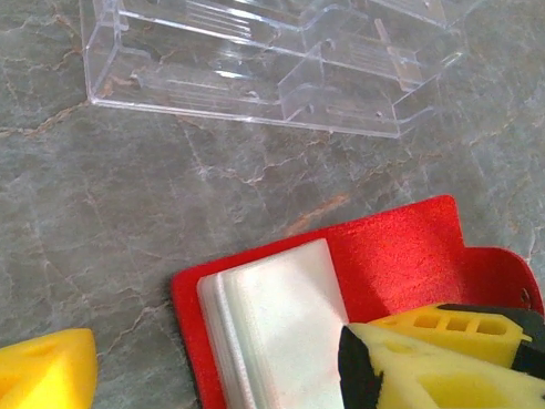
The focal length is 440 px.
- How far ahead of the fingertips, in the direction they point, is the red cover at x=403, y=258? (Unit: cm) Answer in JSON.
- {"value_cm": 11.4}
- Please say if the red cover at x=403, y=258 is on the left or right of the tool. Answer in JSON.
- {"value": "right"}
